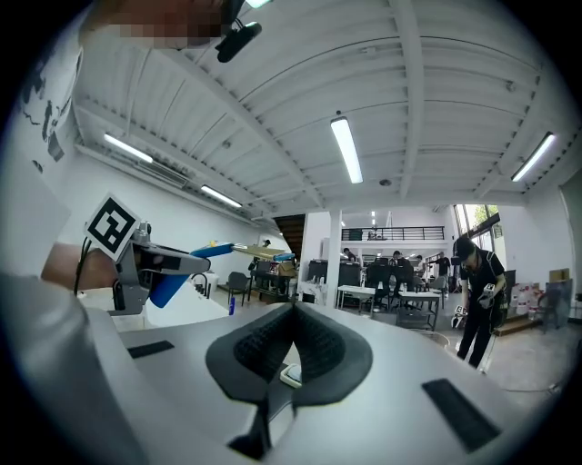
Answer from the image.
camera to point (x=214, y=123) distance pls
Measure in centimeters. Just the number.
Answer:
163.9
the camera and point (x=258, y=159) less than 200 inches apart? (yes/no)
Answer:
yes
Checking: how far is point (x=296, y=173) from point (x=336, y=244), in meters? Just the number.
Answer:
1.922
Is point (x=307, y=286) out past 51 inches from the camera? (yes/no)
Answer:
yes
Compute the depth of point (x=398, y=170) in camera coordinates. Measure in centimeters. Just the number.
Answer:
209.5
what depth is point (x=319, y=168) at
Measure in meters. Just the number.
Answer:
2.539
